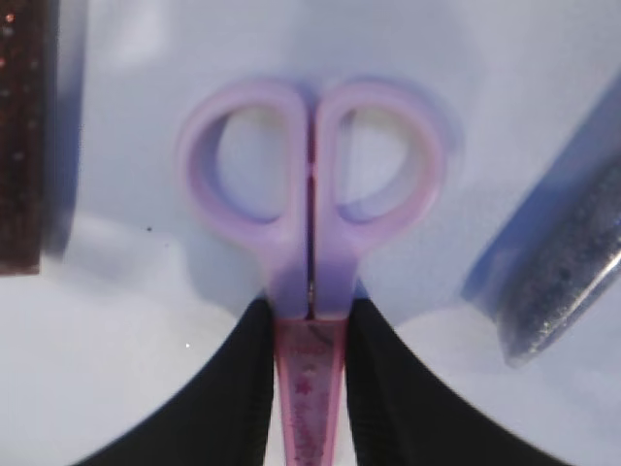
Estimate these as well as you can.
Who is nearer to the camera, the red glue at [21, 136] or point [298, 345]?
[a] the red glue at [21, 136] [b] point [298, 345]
a
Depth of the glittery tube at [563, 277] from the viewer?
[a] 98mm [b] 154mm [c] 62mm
a
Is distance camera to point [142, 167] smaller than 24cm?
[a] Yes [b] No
a
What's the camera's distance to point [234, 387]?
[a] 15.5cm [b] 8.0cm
b
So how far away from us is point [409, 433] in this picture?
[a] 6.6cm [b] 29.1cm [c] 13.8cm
a
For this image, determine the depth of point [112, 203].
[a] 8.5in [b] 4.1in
b
